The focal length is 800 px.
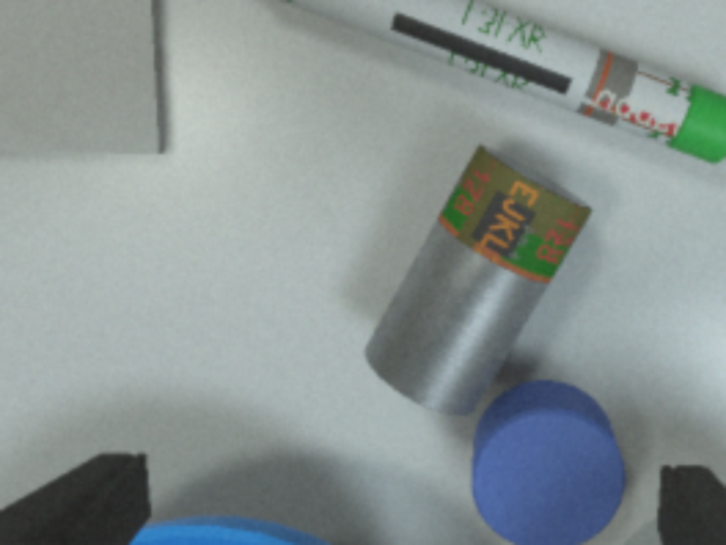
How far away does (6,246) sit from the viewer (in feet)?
0.79

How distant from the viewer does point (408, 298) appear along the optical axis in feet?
0.65

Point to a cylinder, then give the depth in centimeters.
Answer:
[545, 466], 20.7 centimeters

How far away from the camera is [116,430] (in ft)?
0.82

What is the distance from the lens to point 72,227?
236mm

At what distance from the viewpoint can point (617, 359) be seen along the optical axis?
21.9 centimetres

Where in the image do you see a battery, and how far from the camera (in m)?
(474, 282), 0.187 m

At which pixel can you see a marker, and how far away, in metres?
(477, 39), 0.189 metres

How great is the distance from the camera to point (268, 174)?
224 mm
